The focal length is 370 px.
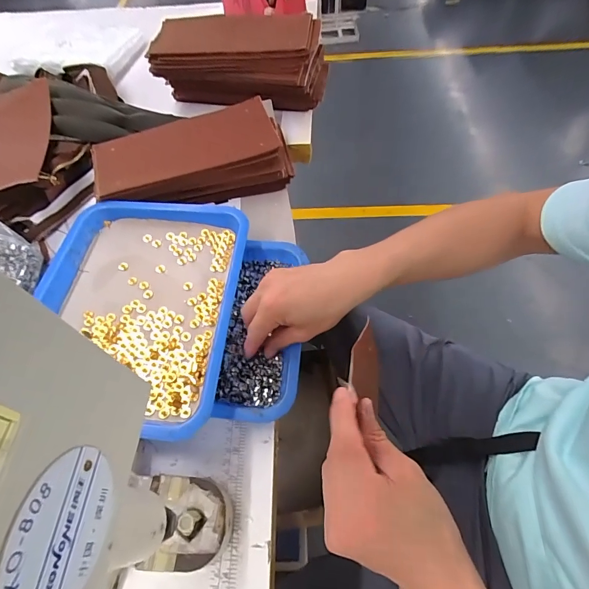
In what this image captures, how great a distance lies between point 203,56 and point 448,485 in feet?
2.305

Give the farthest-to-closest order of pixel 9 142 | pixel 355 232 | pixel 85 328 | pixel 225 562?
pixel 355 232 > pixel 9 142 > pixel 85 328 > pixel 225 562

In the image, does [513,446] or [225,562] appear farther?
[513,446]

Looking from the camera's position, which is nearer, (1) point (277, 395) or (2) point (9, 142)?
(1) point (277, 395)

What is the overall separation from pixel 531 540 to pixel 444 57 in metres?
2.173

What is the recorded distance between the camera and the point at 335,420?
26.5cm

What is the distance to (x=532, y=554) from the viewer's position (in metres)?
0.365

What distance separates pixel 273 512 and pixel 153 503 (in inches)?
6.40

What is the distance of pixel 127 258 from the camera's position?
45.9 cm

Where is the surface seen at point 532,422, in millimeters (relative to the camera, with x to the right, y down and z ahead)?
(289, 156, 445)

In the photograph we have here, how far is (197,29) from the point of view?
62.4 cm

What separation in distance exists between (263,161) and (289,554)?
85.1 centimetres

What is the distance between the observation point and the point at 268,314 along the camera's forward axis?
349mm

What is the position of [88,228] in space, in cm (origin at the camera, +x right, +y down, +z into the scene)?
(-26.1, -8.3, 46.5)

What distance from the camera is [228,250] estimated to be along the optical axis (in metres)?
0.460

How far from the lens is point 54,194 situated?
0.517m

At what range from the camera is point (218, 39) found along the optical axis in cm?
63.3

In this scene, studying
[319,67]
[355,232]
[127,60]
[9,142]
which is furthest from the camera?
[355,232]

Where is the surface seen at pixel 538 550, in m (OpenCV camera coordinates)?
(0.243, 0.255, 0.365)

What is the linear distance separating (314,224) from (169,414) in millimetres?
1161

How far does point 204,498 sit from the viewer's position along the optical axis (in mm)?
326

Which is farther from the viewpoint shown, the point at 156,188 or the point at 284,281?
the point at 156,188

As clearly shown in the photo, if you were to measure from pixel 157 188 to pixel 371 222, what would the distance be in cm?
106.7
